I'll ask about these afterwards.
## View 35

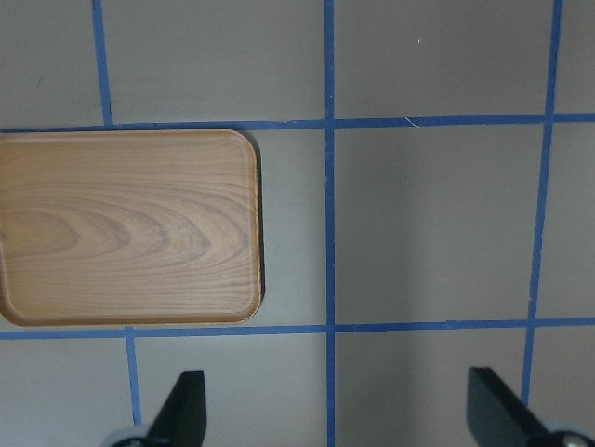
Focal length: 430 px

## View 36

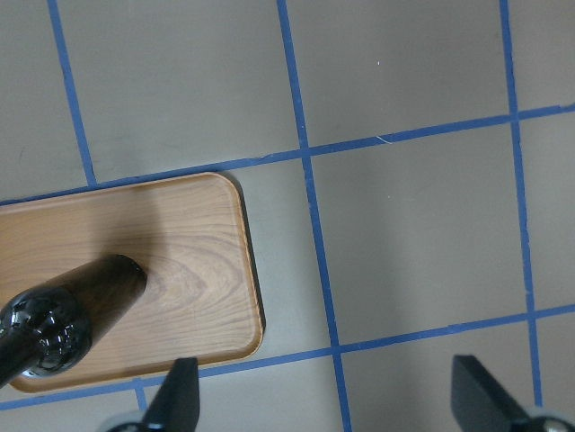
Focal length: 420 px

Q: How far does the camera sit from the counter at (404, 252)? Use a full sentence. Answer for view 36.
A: Seen from the camera, the counter at (404, 252) lies at a depth of 19.4 in.
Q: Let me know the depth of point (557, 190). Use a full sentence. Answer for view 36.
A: Looking through the camera, point (557, 190) is about 19.2 in away.
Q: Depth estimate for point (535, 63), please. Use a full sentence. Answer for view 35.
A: The distance from the camera to point (535, 63) is 18.2 in.
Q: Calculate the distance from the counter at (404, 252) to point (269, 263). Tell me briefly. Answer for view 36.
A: Straight-line distance, the counter at (404, 252) to point (269, 263): 6.3 in.
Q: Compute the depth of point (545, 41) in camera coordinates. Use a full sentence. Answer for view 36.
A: Looking through the camera, point (545, 41) is about 18.3 in away.
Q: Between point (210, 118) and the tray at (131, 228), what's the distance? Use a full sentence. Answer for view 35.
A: The segment joining point (210, 118) and the tray at (131, 228) has a length of 6.1 in.
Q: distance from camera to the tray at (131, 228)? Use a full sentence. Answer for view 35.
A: The camera is separated from the tray at (131, 228) by 19.4 in.
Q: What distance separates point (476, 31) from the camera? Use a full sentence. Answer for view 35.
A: Seen from the camera, point (476, 31) lies at a depth of 18.0 in.
